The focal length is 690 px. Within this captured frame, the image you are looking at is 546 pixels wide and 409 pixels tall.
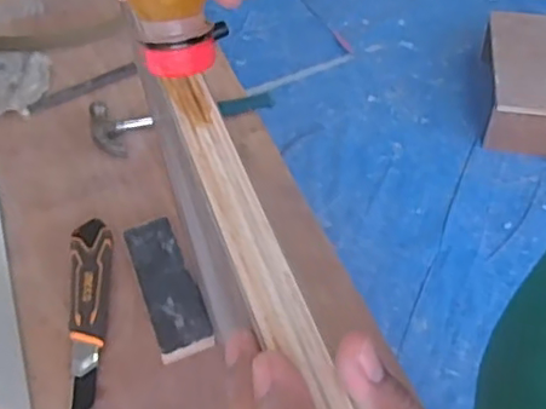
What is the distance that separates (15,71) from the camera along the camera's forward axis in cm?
103.1

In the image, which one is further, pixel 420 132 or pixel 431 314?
pixel 420 132

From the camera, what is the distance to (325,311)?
77.1 cm

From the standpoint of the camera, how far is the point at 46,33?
1173 mm

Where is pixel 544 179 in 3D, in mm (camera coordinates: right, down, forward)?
(668, -61, 1675)

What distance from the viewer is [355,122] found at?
183.3 cm

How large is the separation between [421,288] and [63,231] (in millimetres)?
855

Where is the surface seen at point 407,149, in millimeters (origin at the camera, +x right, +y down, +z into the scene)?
(349, -143, 1773)

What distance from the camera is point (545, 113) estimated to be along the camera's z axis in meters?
1.586

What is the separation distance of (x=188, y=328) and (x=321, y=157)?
1068mm

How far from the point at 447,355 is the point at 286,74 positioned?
928mm

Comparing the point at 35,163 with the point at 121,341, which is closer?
the point at 121,341

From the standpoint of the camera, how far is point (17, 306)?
80.1 centimetres

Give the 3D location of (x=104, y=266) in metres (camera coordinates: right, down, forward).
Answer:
(-0.190, 0.069, 0.812)

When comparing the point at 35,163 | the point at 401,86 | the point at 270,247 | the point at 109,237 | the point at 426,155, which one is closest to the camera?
the point at 270,247

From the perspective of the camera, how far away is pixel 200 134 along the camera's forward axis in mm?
312

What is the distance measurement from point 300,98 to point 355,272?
0.562 meters

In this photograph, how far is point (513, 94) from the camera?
1609mm

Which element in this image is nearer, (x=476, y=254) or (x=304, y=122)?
(x=476, y=254)

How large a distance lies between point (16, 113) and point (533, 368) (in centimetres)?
84.8

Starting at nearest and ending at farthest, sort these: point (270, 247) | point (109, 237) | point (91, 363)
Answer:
point (270, 247), point (91, 363), point (109, 237)

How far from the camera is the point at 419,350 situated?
55.65 inches

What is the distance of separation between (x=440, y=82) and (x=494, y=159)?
36.1cm
